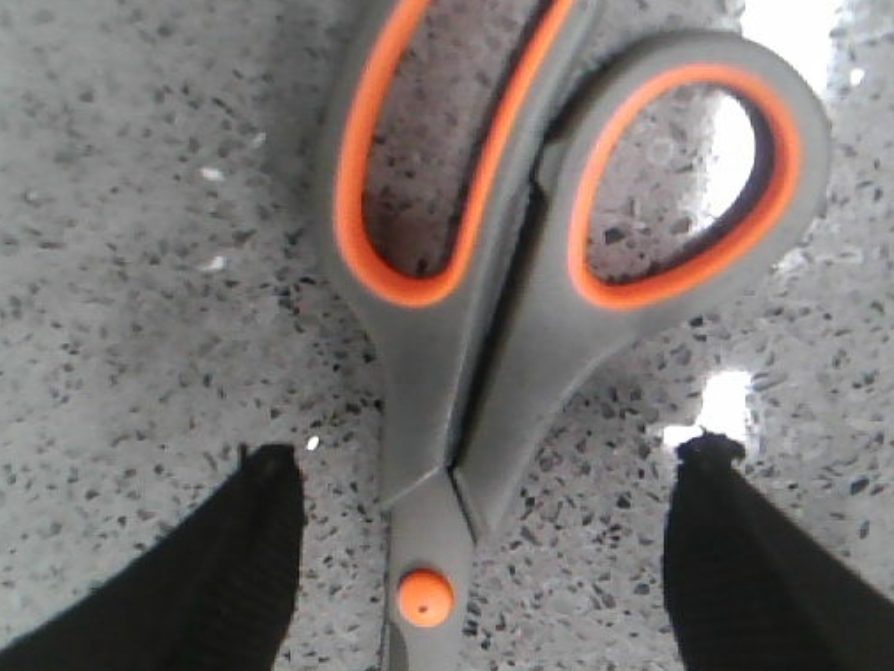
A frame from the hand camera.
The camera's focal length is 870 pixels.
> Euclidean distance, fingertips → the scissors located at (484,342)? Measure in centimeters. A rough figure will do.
4
